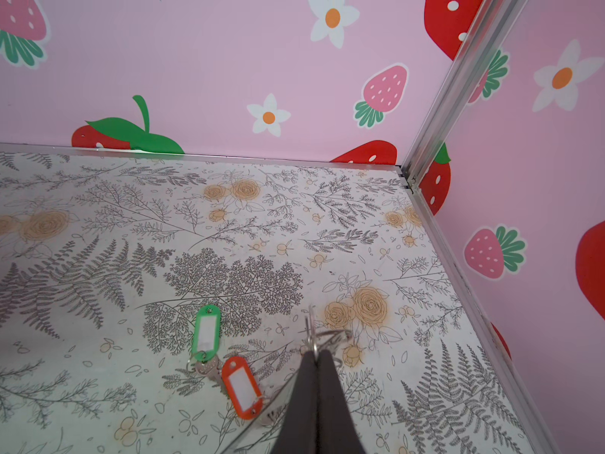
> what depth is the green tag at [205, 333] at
9.7 in
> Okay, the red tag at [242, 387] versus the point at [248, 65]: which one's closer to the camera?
The red tag at [242, 387]
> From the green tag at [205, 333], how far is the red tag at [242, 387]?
2.2 in
